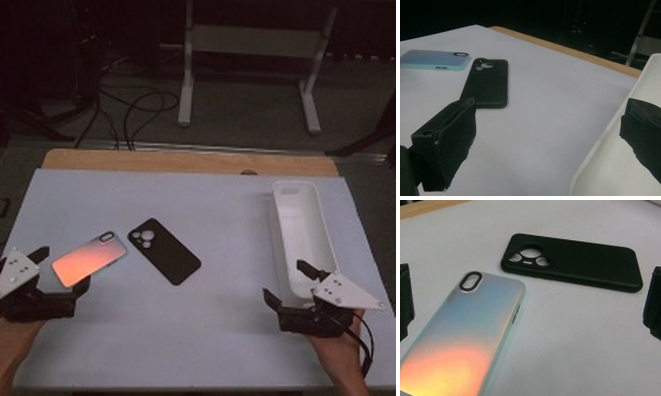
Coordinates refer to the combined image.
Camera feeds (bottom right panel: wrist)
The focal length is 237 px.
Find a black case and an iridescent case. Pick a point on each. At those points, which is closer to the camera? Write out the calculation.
Black case: at (572, 261), depth ≈ 29.1 cm
Iridescent case: at (466, 342), depth ≈ 21.3 cm
Compare the depths: 21.3 < 29.1
Answer: iridescent case
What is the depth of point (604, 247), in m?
0.312
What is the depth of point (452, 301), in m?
0.249
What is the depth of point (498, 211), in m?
0.409
